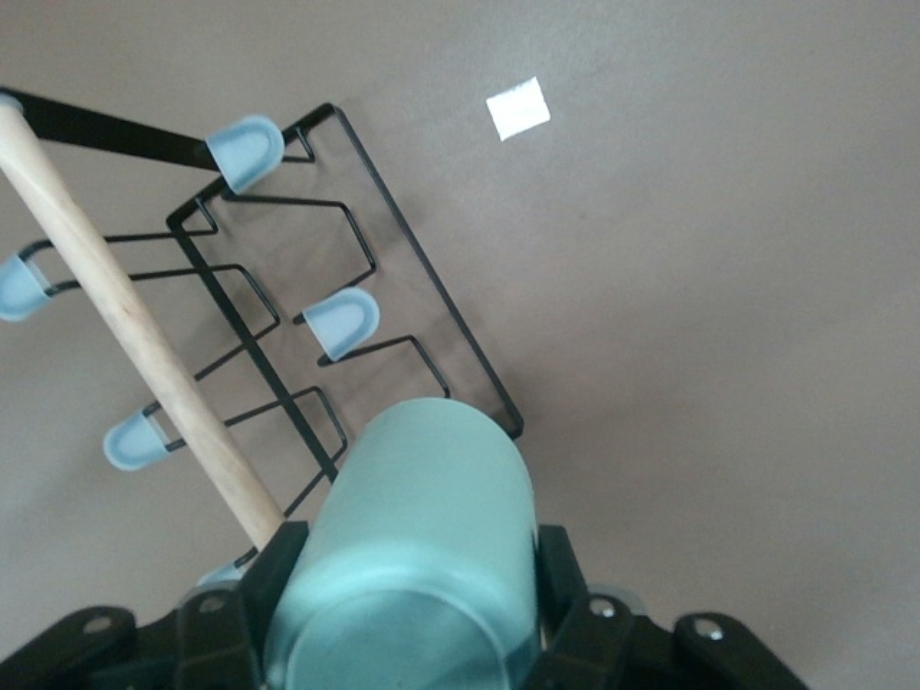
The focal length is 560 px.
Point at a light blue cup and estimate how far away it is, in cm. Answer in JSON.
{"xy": [410, 595], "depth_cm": 11.0}
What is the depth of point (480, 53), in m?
0.310
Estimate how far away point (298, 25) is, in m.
0.321
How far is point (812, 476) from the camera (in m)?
0.333
